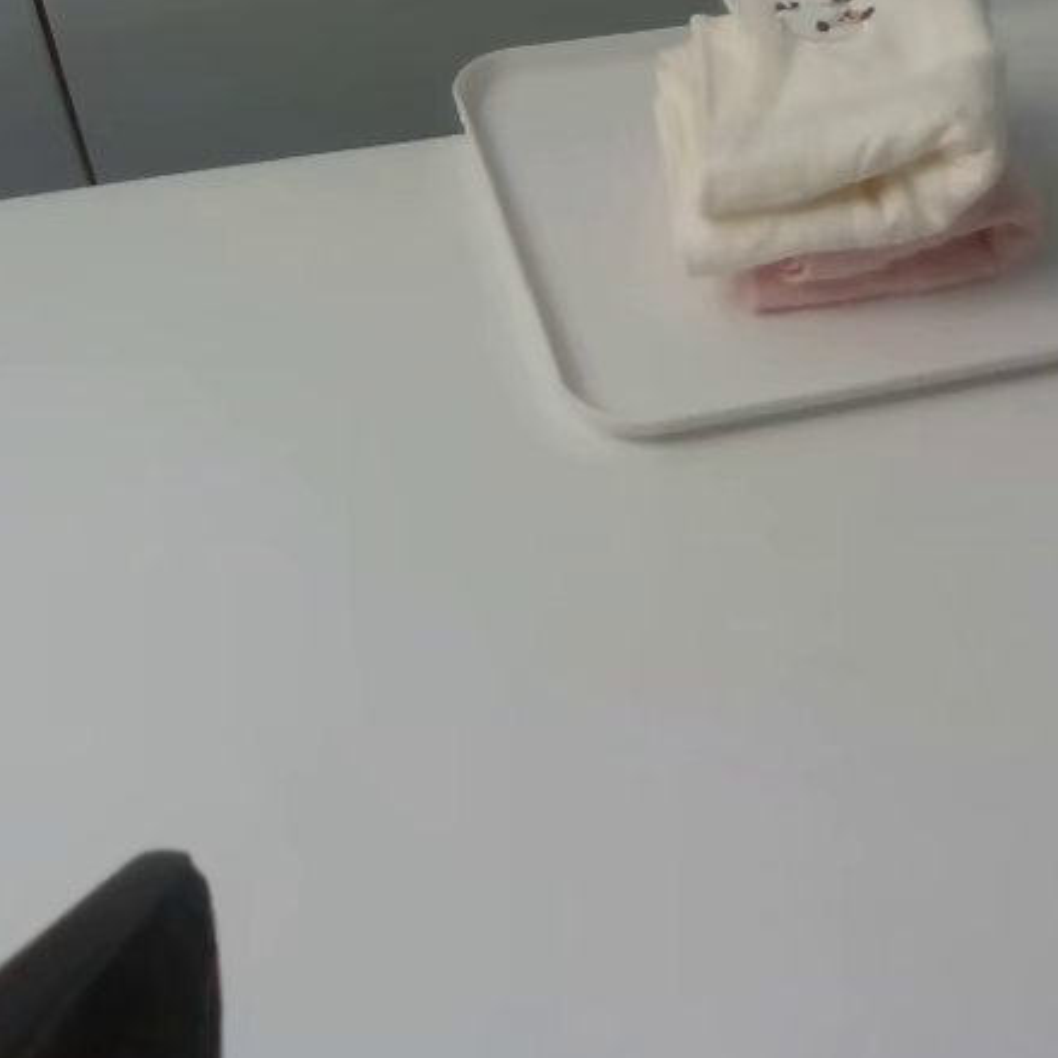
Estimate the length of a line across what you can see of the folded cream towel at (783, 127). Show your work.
Physical span ≈ 12.9 cm
Opposite edges: (660, 144), (1001, 99)
Apparent span = √((1001 − 660)² + (144 − 99)²) = 344 px
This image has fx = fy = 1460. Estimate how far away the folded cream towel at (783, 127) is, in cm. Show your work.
Depth = focal length × physical span ÷ apparent span = 1460 × 12.9 ÷ 344 = 54.8 cm
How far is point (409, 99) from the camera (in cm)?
77.5
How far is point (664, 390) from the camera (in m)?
0.567
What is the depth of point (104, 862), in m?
0.425
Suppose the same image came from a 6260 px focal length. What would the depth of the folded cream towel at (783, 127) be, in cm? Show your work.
Depth = focal length × physical span ÷ apparent span = 6260 × 12.9 ÷ 344 = 234.8 cm
